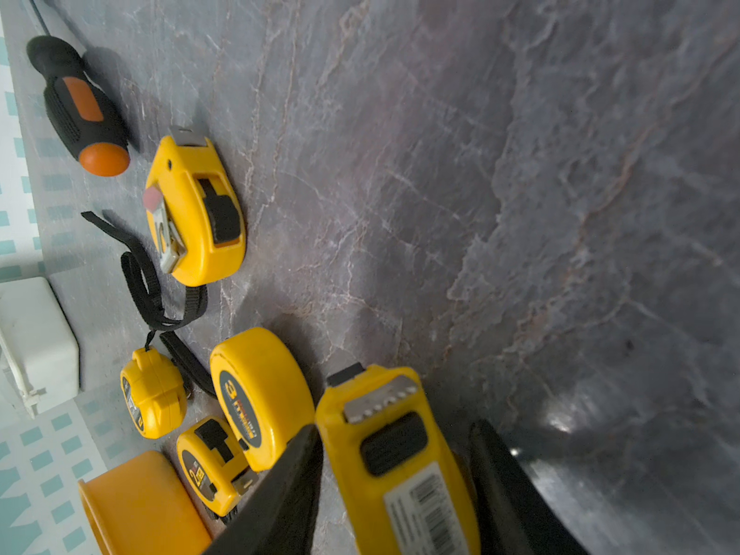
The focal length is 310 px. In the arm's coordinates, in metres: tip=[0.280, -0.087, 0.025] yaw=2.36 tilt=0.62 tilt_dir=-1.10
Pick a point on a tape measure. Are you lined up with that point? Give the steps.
Tape measure: at (397, 473)
Where the gripper would land, going straight down: (425, 412)
Offset right in the image ≈ 0.013 m, ignoring height (the point only appears left of the landing spot because of the viewpoint)
Offset up in the image ≈ 0.014 m, ignoring height (the point only appears below the landing spot because of the viewpoint)
Image right, in the arm's axes = (cos(yaw), sin(yaw)) = (cos(2.36), sin(2.36)) = (-0.710, 0.704)
Image up, in the arm's axes = (-sin(yaw), cos(yaw)) = (-0.704, -0.710)
Move = offset right × image right + offset up × image up = 0.013 × (-0.710, 0.704) + 0.014 × (-0.704, -0.710) = (-0.019, -0.001) m
Target = tip + move = (0.280, -0.087) + (-0.019, -0.001) = (0.261, -0.088) m
Length of the move = √((-0.019)² + (-0.001)²) = 0.019 m
Lined up (within 0.02 m)? 0.019 < 0.02, so yes
